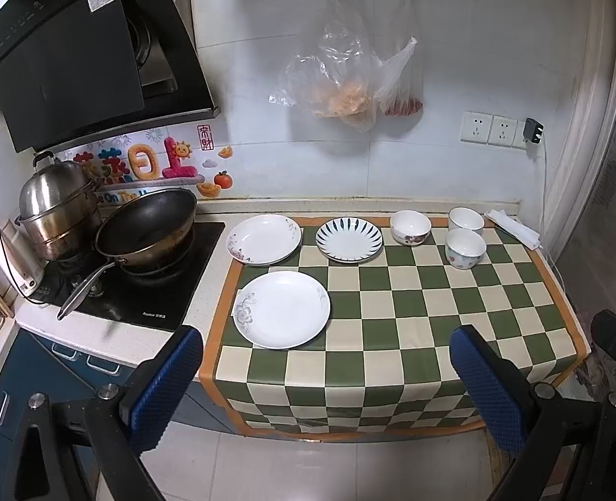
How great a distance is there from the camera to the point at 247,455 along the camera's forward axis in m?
1.059

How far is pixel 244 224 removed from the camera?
0.889 metres

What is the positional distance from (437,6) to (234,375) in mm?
957

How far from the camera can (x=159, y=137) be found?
2.690 feet

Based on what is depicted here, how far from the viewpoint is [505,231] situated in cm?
81.5

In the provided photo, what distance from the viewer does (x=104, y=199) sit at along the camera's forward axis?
39.32 inches

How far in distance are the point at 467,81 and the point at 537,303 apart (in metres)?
0.615

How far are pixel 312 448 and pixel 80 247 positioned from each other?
3.807 feet

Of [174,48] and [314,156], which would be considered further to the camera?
[314,156]

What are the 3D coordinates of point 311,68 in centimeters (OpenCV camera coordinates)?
(0.2, -37.9, 54.9)

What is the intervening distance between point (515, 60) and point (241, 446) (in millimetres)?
1698

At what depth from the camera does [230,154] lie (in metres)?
0.851

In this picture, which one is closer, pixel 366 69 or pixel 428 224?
pixel 366 69

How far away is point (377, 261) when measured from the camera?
769 millimetres

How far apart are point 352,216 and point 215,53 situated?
627 millimetres

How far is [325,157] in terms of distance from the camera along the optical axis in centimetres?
83.3

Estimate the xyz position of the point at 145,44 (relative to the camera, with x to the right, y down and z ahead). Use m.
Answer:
(-0.391, -0.471, 0.503)

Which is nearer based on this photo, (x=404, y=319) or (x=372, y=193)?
(x=404, y=319)

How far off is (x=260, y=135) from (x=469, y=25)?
2.145 feet

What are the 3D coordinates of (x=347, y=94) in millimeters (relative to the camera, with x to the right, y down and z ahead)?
(82, -339, 588)

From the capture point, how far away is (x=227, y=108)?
0.750 m
